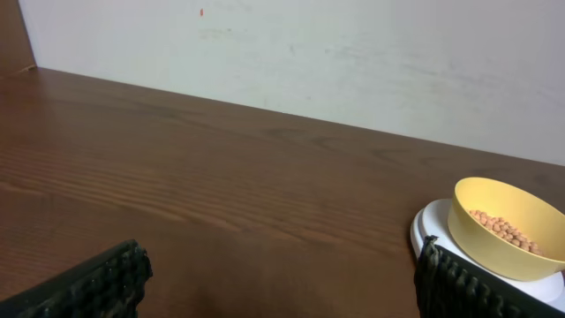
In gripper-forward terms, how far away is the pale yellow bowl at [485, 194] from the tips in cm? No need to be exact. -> Approx. 21 cm.
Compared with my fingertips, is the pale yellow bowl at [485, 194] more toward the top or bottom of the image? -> Top.
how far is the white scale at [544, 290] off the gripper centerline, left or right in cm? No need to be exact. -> Right by 25 cm.
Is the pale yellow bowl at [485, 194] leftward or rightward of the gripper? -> Right.
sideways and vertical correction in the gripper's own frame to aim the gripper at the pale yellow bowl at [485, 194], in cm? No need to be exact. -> Right by 24 cm and down by 11 cm.
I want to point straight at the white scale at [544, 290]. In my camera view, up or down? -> Down.
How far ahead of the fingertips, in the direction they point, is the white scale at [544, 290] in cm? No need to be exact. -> Approx. 12 cm.
